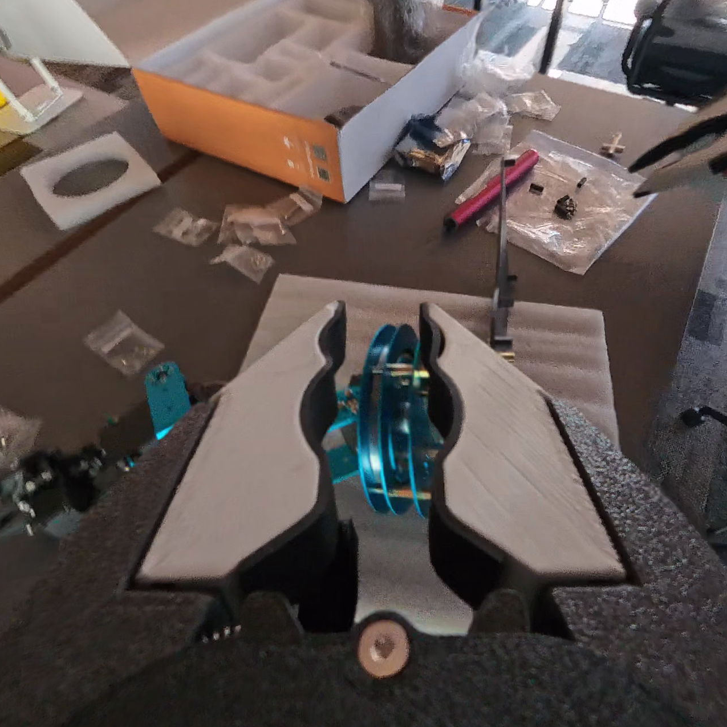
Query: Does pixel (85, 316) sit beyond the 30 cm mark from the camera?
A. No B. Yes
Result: B.
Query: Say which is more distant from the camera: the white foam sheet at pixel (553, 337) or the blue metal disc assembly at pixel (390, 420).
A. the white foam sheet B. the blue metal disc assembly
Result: A.
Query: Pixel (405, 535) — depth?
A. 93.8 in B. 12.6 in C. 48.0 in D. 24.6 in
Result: B.
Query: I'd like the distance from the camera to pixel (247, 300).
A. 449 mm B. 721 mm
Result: A.
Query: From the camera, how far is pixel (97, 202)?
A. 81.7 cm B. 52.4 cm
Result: B.
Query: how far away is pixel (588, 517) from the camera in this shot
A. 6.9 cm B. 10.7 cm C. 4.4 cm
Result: A.
